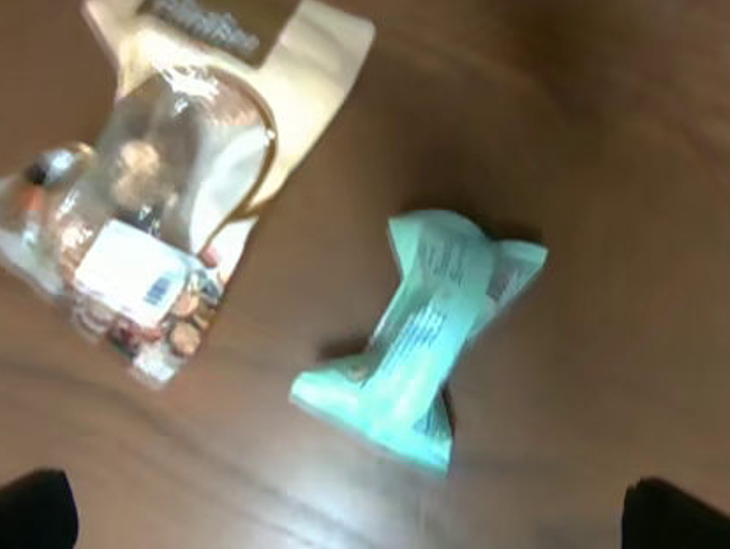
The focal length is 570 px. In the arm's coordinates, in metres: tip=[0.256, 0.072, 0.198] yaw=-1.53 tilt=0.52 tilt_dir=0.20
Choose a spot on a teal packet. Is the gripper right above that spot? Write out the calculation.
Teal packet: at (372, 391)
Where the gripper would land: (380, 395)
Error right in the image ≈ -0.004 m
Error up in the image ≈ 0.002 m
Image right, in the arm's axes = (cos(yaw), sin(yaw)) = (cos(-1.53), sin(-1.53)) = (0.041, -0.999)
Image up, in the arm's axes = (-sin(yaw), cos(yaw)) = (0.999, 0.041)
Move = error right · image right + error up · image up = -0.004 · (0.041, -0.999) + 0.002 · (0.999, 0.041) = (0.002, 0.004) m
Goal = tip + move = (0.256, 0.072) + (0.002, 0.004) = (0.258, 0.076) m
Length of the move = √(0.002² + 0.004²) = 0.004 m
Lined up (within 0.02 m)? 0.004 < 0.02, so yes
